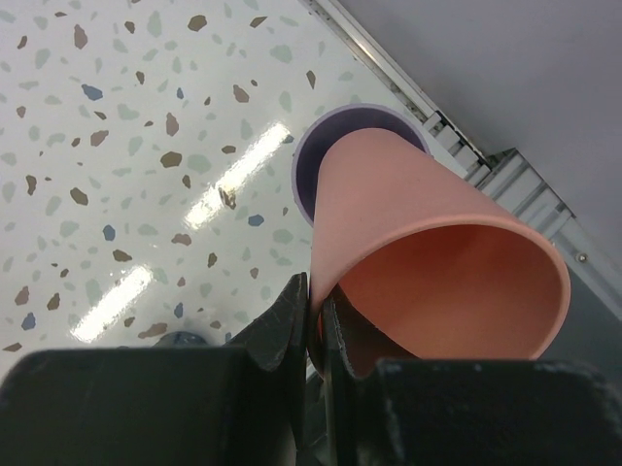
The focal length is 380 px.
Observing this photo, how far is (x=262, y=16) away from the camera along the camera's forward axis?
376 mm

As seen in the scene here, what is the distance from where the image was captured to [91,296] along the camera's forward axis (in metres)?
0.383

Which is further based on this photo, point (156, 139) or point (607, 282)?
point (607, 282)

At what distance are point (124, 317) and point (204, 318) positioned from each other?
0.264 feet

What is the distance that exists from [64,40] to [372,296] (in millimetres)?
396

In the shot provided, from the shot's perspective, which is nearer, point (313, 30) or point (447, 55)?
point (447, 55)

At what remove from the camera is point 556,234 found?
15.81 inches

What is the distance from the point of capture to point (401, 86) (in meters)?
0.406

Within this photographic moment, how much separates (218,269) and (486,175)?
30.2 centimetres

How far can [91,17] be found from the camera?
36.7cm

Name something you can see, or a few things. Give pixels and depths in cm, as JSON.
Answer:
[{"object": "tilted salmon cup", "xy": [437, 263], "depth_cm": 18.4}, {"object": "tabletop", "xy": [118, 146], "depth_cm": 37.6}, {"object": "lavender cup", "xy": [309, 175], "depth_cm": 24.4}]

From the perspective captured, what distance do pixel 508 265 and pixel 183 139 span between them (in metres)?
0.330

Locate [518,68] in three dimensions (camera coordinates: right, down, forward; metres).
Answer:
(0.159, -0.136, 0.301)

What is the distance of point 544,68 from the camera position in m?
0.281

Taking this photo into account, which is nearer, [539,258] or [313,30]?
[539,258]

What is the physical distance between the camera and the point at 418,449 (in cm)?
2.9

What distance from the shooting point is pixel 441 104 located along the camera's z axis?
0.419 meters

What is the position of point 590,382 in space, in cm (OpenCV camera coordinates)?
(2.4, 1.3, 3.3)
